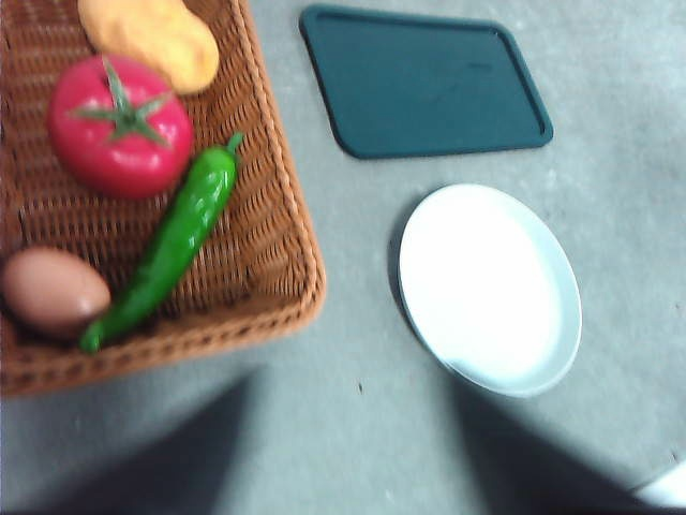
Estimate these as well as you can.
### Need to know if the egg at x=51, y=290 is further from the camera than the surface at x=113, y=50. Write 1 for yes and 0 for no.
0

